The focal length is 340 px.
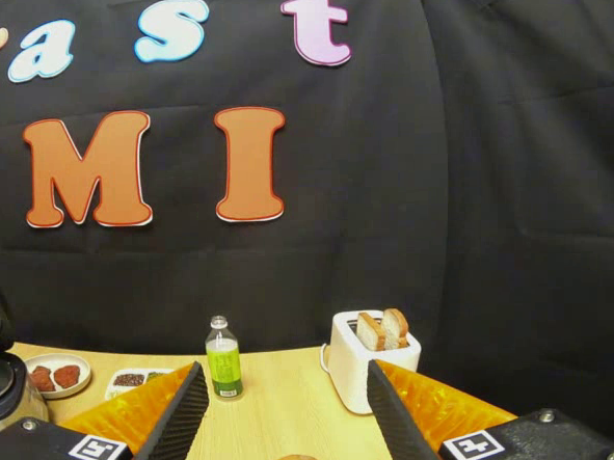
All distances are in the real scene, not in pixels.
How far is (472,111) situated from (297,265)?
0.690 meters

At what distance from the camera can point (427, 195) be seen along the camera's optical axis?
89.8cm

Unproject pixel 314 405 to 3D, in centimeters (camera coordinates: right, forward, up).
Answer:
(2.0, 55.3, -38.1)

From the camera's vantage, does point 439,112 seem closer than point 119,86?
No

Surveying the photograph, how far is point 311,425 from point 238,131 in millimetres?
735

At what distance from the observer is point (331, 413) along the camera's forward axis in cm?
52.2

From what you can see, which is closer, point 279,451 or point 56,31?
point 279,451

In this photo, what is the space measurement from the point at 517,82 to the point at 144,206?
1.015 metres

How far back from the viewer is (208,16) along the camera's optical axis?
0.683m

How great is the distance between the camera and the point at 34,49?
1.837ft

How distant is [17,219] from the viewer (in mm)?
646

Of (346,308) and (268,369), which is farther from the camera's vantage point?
(346,308)

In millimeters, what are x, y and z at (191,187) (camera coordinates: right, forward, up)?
(-275, 754, 115)

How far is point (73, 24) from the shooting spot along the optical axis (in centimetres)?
58.0

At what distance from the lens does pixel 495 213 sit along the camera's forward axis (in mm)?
765

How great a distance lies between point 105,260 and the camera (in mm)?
728

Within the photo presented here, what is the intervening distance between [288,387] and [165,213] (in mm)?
536

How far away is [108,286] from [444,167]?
1002mm

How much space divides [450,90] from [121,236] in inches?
40.91

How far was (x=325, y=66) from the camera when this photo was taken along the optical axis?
785mm

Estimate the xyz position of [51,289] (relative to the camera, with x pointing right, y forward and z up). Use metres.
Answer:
(-0.699, 0.701, -0.195)
